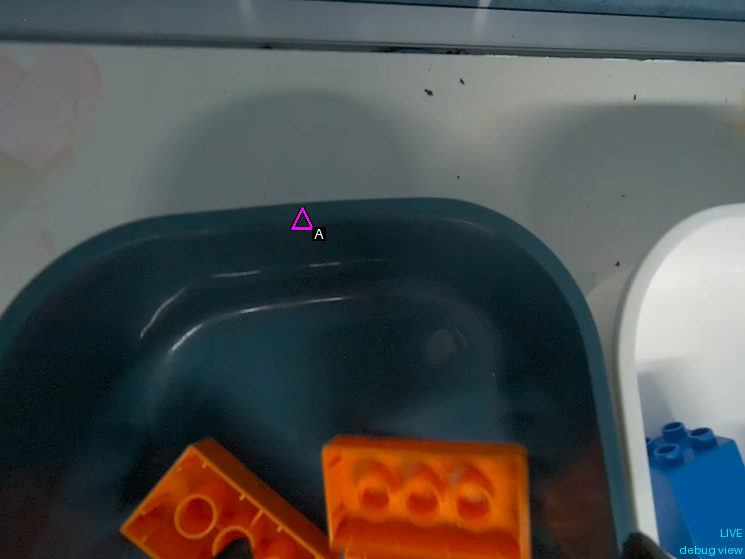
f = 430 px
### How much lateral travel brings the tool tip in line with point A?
36 mm left

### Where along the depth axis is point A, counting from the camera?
120 mm

